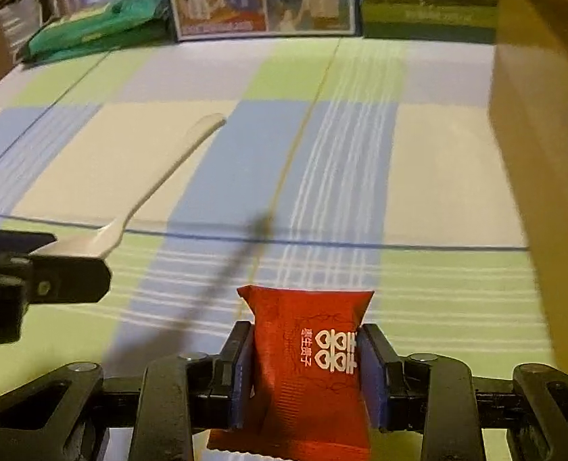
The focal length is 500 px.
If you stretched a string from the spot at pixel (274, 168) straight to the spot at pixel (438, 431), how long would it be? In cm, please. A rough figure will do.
Approximately 32 cm.
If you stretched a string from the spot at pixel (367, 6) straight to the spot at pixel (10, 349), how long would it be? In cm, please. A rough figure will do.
Approximately 48 cm.
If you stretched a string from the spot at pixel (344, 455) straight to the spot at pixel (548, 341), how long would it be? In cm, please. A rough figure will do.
Approximately 17 cm.
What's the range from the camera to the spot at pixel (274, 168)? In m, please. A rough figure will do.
That's 0.38 m.
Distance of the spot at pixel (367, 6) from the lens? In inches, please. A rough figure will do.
Estimated at 20 in.
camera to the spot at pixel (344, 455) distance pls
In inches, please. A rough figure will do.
Its depth is about 5 in.
